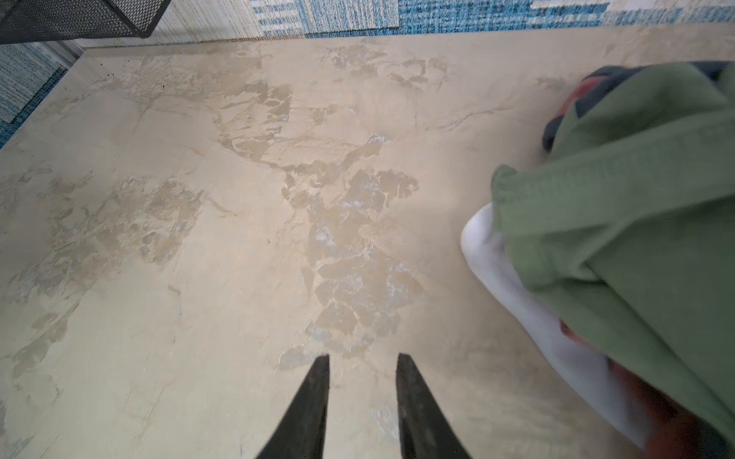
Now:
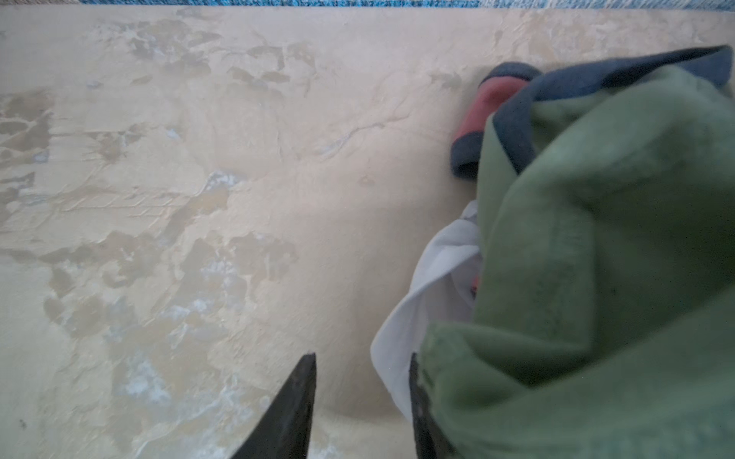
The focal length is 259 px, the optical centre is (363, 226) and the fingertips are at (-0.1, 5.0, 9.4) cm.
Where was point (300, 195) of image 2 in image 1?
[425, 151]
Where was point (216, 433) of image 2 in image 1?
[358, 270]
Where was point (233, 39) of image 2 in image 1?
[393, 56]
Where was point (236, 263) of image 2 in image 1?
[379, 185]
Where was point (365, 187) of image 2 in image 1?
[471, 151]
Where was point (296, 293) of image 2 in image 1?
[414, 207]
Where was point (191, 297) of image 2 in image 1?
[353, 198]
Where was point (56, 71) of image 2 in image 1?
[295, 75]
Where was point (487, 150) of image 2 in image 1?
[563, 124]
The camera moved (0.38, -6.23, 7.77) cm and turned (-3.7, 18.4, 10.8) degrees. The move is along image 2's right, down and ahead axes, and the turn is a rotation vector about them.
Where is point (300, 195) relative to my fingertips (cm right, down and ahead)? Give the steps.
In image 1: (425, 151)
Lens distortion: small, but non-square pixels can throw off triangulation
Depth: about 15.3 cm
Right of the camera = (x - centre x) * depth / focal length = (300 - 363) * 15.3 / 259 = -3.7 cm
Down from the camera = (y - centre y) * depth / focal length = (195 - 226) * 15.3 / 259 = -1.8 cm
Offset = (right, down, depth) - fingertips = (-3.7, -1.8, 15.3) - (-0.1, 5.0, 9.4) = (-3.6, -6.8, 5.9) cm
Would closing now pinch that exact spot? no
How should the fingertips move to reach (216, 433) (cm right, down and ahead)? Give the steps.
In image 1: (358, 270)
Lens distortion: small
Corrected for the turn = (358, 270) rotated by (3.7, -18.4, -10.8) degrees = (280, 263)
Disparity in y = 263 - 433 = -170 px
Pixels from centre = 263 - 226 = 37 px
Depth = (focal length * move down - pixels from centre * move ahead) / disparity = (259 * (-6.23) - 37 * 7.77) / (-170) = (-1613.57 - 287.49) / (-170) = -1901.06 / (-170) = 11.2 cm
Right of the camera: about -6.4 cm
Down from the camera: about 8.4 cm
Offset = (right, down, depth) - fingertips = (-6.4, 8.4, 11.2) - (-0.1, 5.0, 9.4) = (-6.3, 3.4, 1.8) cm
Would closing now pinch that exact spot? no
